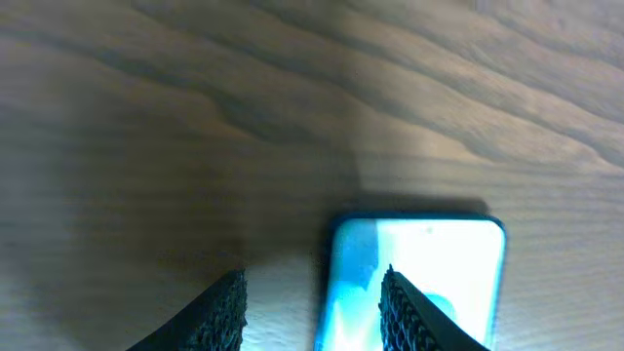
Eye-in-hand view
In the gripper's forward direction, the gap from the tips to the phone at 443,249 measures 0.8 in.
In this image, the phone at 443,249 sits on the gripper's right.
